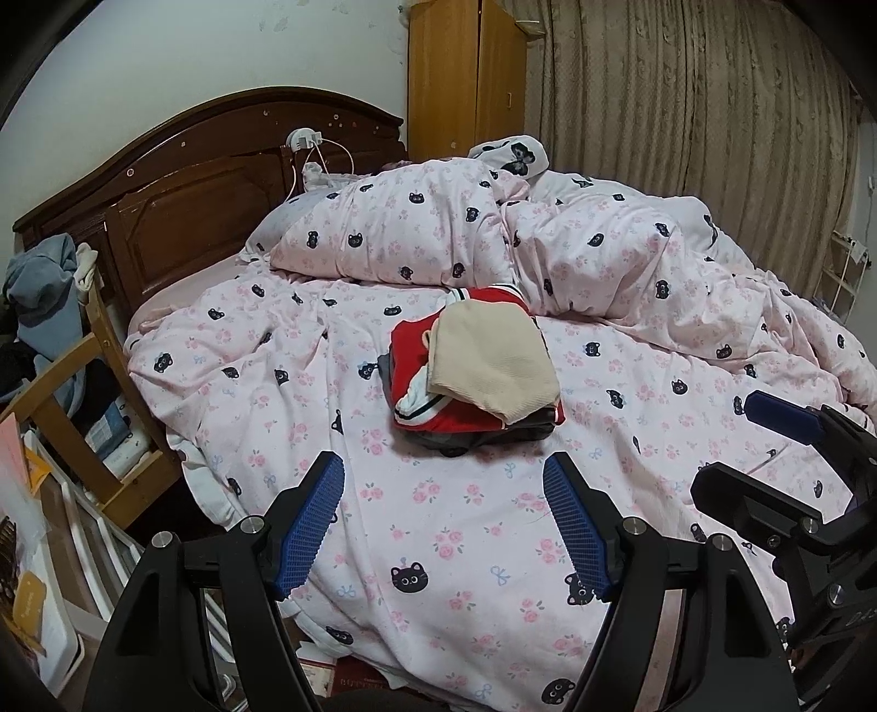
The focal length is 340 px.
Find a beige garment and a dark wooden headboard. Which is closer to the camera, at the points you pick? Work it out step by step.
Beige garment: at (488, 357), depth ≈ 33.7 cm
Dark wooden headboard: at (178, 201), depth ≈ 71.6 cm
Depths: 33.7 < 71.6
Answer: beige garment
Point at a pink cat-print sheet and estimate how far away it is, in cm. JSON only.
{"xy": [443, 576], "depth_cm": 24.2}
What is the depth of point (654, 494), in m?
0.29
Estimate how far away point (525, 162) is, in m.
0.81
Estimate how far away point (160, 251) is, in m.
0.73
